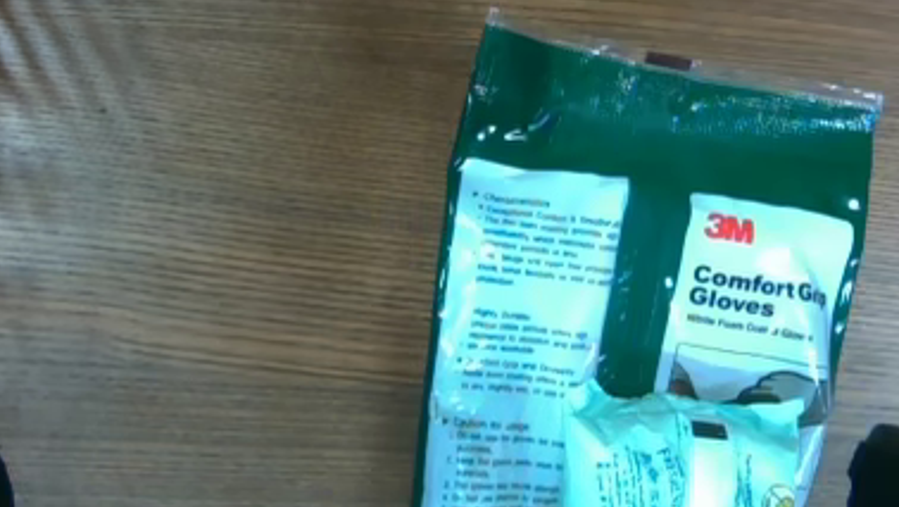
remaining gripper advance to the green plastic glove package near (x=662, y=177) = 143 millimetres
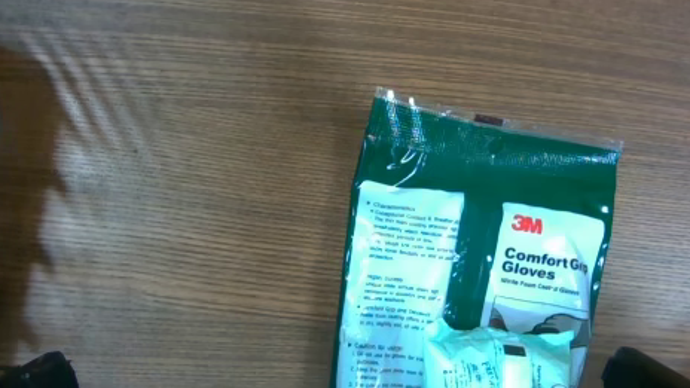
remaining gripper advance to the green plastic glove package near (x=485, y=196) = 143 millimetres
